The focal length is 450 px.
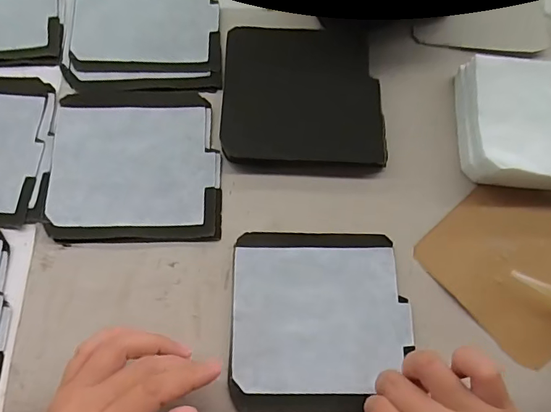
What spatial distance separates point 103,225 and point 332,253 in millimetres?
186

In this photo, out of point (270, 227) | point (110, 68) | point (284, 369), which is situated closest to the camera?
point (284, 369)

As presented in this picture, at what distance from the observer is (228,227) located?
14.37 inches

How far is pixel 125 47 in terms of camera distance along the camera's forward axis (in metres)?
0.412

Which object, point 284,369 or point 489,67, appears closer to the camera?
point 284,369

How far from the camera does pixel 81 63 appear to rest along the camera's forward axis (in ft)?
1.330

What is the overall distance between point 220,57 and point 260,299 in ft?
0.728

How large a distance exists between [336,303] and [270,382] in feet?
0.250

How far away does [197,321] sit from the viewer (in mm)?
341

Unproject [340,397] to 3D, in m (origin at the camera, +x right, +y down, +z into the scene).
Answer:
(0.047, 0.140, 0.325)

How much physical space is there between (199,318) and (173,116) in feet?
0.574

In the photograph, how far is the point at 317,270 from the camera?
13.76 inches

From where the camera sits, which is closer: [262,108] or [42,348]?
[42,348]

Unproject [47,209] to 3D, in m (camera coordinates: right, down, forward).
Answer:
(-0.184, 0.003, 0.360)

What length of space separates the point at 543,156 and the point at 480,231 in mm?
76

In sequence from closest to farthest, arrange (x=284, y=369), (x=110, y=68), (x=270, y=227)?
1. (x=284, y=369)
2. (x=270, y=227)
3. (x=110, y=68)

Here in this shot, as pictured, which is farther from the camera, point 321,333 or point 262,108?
point 262,108

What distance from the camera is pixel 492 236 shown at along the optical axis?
1.193 feet

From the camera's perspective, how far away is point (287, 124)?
1.267 ft

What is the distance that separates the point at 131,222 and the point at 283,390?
0.176m

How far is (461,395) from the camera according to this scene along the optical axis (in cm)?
25.6

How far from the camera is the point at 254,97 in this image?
38.7 cm

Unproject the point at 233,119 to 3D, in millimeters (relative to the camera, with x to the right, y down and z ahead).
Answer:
(-36, -74, 379)
